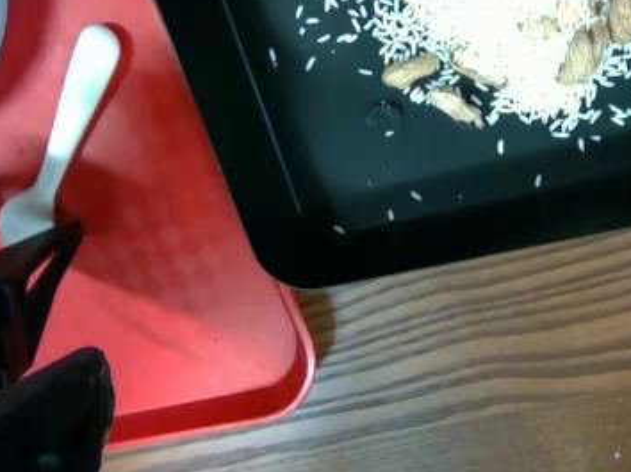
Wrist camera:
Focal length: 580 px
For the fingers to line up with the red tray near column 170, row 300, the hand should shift 0.124 metres to the left.
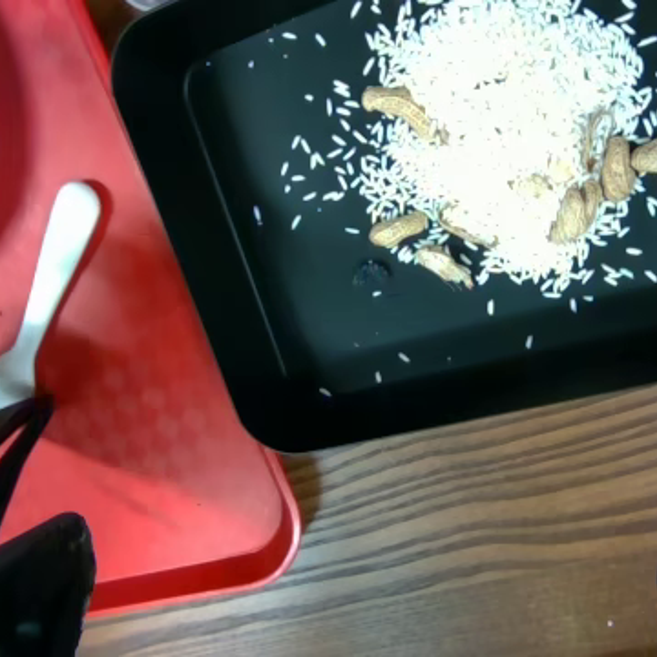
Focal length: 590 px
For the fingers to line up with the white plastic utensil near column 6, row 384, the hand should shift 0.202 metres to the left.
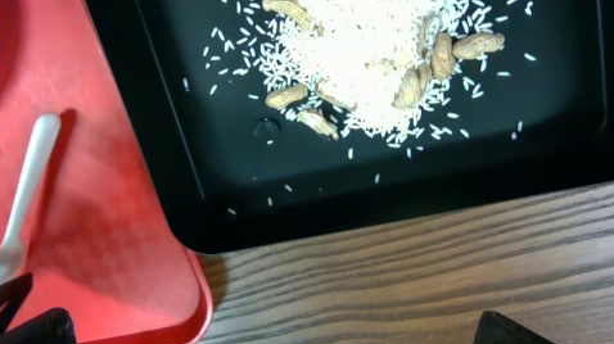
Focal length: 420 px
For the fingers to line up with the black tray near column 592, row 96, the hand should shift 0.175 metres to the right.
